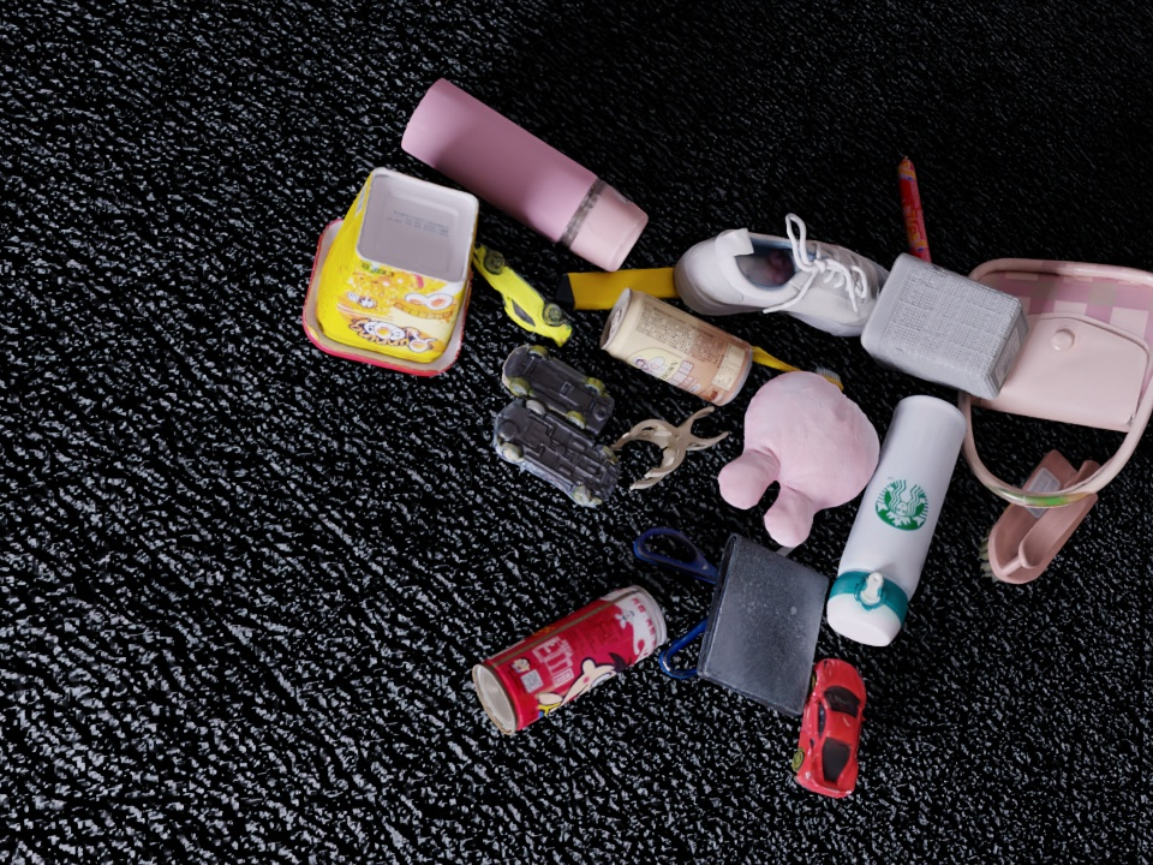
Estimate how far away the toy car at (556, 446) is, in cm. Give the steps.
Edge pixels: (495, 415), (615, 487)
Actual span ≈ 10.6 cm
Span in pixels = √((615 - 495)² + (487 - 415)²) = 140 px
Focal length ≈ 1100 px
Depth = focal length · actual span / span in pixels = 1100 · 10.6 / 140 = 83.3 cm
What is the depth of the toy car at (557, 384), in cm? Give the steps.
Edge pixels: (505, 360), (612, 413)
Actual span ≈ 9.3 cm
Span in pixels = √((612 - 505)² + (413 - 360)²) = 119 px
Depth = focal length · actual span / span in pixels = 1100 · 9.3 / 119 = 86.0 cm
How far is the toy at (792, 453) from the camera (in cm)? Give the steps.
Edge pixels: (838, 387), (738, 509)
Actual span ≈ 13.1 cm
Span in pixels = √((838 - 738)² + (509 - 387)²) = 158 px
Depth = focal length · actual span / span in pixels = 1100 · 13.1 / 158 = 91.2 cm
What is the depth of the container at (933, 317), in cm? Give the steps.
Edge pixels: (875, 302), (1017, 358)
Actual span ≈ 13.4 cm
Span in pixels = √((1017 - 875)² + (358 - 302)²) = 153 px
Depth = focal length · actual span / span in pixels = 1100 · 13.4 / 153 = 96.3 cm
